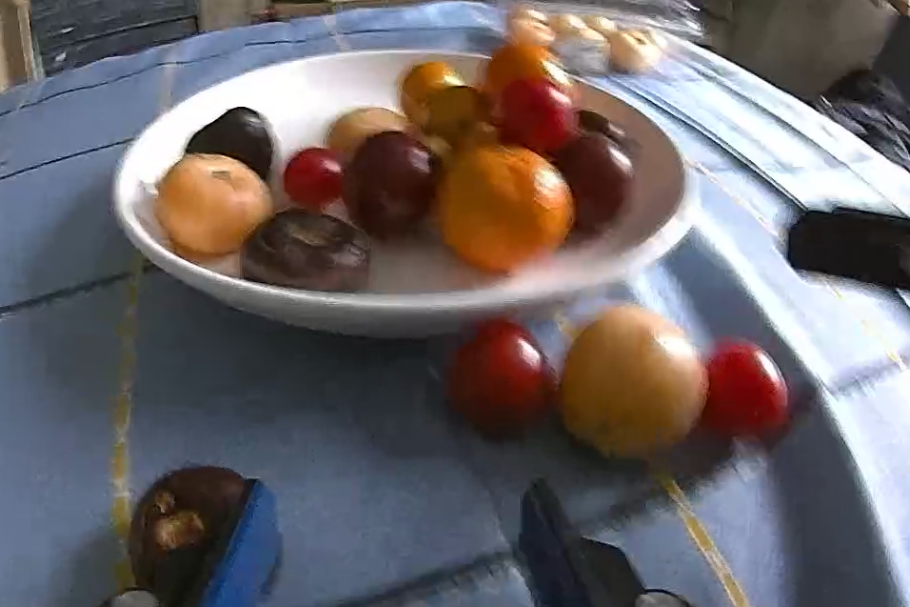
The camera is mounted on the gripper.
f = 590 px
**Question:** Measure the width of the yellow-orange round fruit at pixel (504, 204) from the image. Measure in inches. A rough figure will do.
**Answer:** 2

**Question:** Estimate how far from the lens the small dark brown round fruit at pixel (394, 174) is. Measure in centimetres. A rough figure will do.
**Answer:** 21

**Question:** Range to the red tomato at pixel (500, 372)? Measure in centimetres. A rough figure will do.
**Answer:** 16

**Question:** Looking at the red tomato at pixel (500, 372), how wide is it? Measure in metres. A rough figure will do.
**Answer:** 0.03

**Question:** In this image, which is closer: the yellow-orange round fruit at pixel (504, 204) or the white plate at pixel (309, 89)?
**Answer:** yellow-orange round fruit

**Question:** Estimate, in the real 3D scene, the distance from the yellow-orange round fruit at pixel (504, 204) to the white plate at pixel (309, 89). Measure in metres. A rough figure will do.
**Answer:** 0.20

